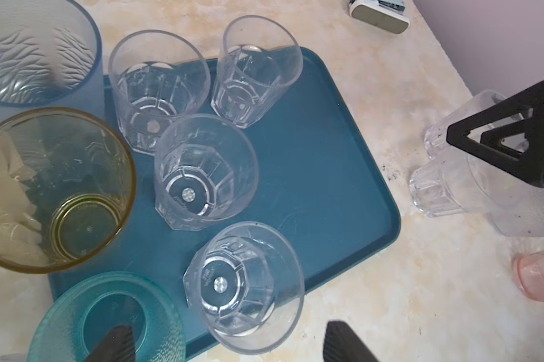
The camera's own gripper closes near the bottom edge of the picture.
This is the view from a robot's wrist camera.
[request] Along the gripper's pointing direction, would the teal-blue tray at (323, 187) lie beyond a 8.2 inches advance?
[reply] Yes.
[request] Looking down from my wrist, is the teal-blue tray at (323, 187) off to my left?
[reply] No.
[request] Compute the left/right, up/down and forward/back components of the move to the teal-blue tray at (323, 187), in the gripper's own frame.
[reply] 4.7 inches to the right, 4.4 inches down, 10.7 inches forward.
